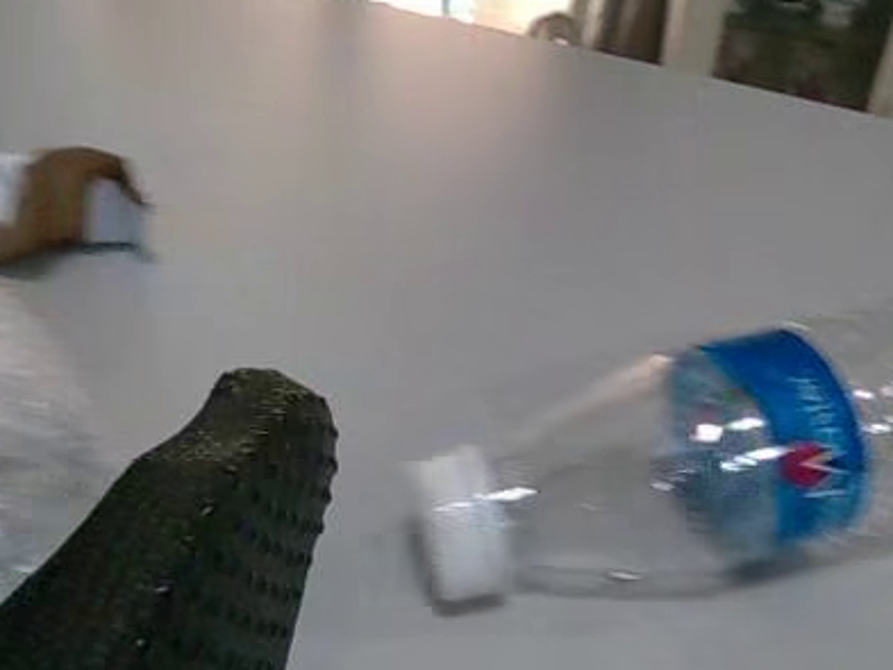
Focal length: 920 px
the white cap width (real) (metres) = 0.016
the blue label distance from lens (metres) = 0.186
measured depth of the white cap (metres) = 0.183
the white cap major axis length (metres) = 0.030
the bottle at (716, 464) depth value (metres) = 0.189
